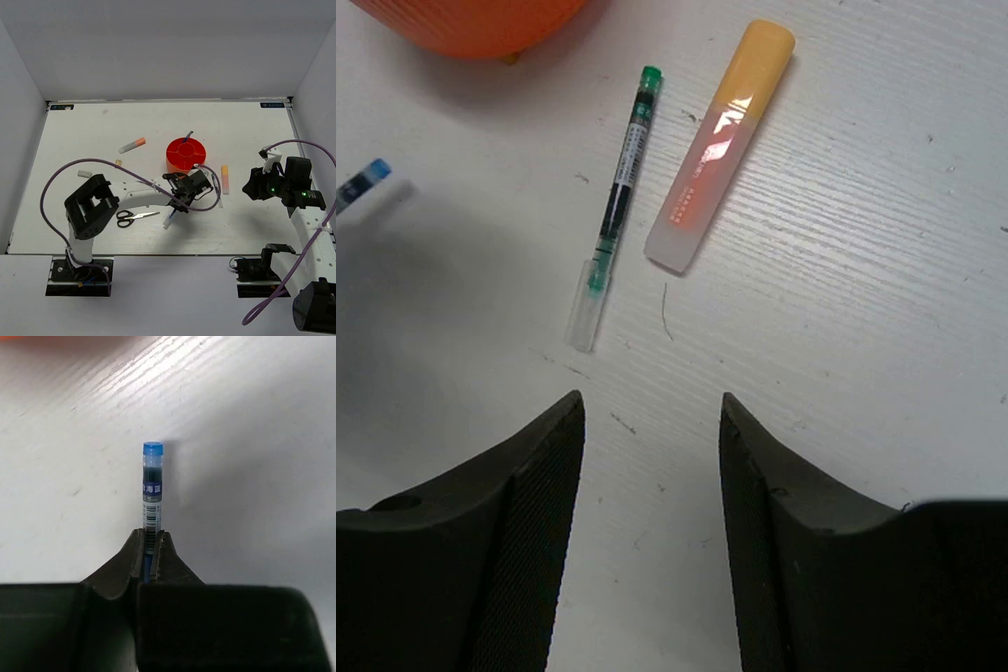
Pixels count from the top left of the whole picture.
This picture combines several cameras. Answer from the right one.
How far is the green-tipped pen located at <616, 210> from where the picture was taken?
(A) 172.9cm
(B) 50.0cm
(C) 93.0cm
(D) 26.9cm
D
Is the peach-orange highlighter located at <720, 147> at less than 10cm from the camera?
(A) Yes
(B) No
B
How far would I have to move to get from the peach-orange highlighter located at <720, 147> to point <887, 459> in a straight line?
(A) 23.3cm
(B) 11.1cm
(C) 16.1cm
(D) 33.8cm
C
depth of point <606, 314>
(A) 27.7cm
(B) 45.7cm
A
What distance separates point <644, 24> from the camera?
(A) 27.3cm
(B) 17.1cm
A
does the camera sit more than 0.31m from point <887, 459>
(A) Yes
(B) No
B
